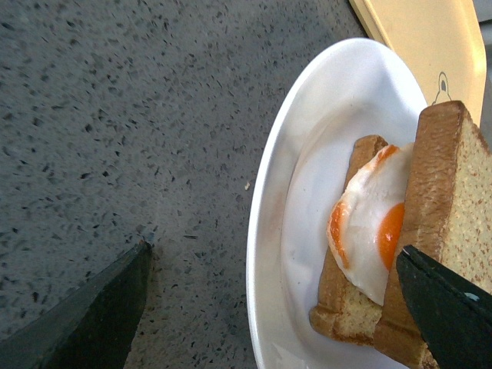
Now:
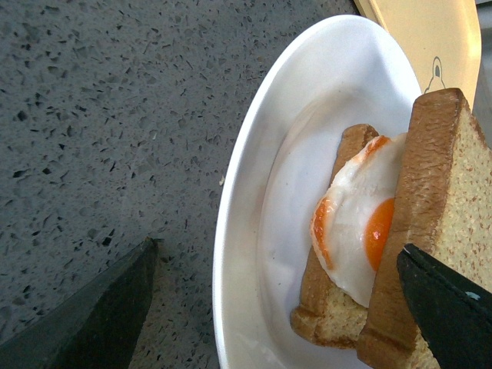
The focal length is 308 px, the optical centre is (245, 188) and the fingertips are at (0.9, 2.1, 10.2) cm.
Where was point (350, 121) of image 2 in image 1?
[361, 132]
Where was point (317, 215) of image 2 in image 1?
[333, 218]
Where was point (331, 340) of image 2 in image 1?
[349, 336]
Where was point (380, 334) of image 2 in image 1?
[395, 324]
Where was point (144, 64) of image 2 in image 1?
[183, 83]
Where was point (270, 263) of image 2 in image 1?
[290, 263]
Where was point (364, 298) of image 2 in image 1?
[379, 296]
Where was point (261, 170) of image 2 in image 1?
[282, 177]
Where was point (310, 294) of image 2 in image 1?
[328, 293]
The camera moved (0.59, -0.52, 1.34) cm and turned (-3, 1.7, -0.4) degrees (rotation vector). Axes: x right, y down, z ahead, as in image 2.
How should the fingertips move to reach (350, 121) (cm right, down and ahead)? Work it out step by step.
In image 1: (361, 132)
Lens distortion: small
With the camera's turn undone = (361, 132) rotated by (3, -1.7, 0.4) degrees = (352, 117)
Disparity in y = 117 − 121 = -4 px, too small to triangulate
Depth by eye ≈ 16.4 cm
Right of the camera = (x − centre x) × depth ÷ focal length = (350 − 245) × 16.4 ÷ 308 = 5.6 cm
Down from the camera = (y − centre y) × depth ÷ focal length = (121 − 188) × 16.4 ÷ 308 = -3.6 cm
Offset = (right, down, depth) − fingertips = (5.6, -3.6, 16.4) − (0.9, 2.1, 10.2) = (4.7, -5.7, 6.2) cm
Would the fingertips close on that exact spot? no
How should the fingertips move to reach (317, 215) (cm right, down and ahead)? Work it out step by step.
In image 1: (333, 218)
Lens distortion: small
With the camera's turn undone = (333, 218) rotated by (3, -1.7, 0.4) degrees = (323, 202)
Disparity in y = 202 − 215 = -13 px
Pixels from centre = 202 − 188 = 14 px
Depth = (focal length × move down − pixels from centre × move ahead) ÷ disparity = (308 × (-0.52) − 14 × 1.34) ÷ (-13) = (-160.16 − 18.76) ÷ (-13) = -178.92 ÷ (-13) = 13.8 cm
Right of the camera = (x − centre x) × depth ÷ focal length = (317 − 245) × 13.8 ÷ 308 = 3.2 cm
Down from the camera = (y − centre y) × depth ÷ focal length = (215 − 188) × 13.8 ÷ 308 = 1.2 cm
Offset = (right, down, depth) − fingertips = (3.2, 1.2, 13.8) − (0.9, 2.1, 10.2) = (2.3, -0.9, 3.6) cm
Would the fingertips close on that exact spot? no
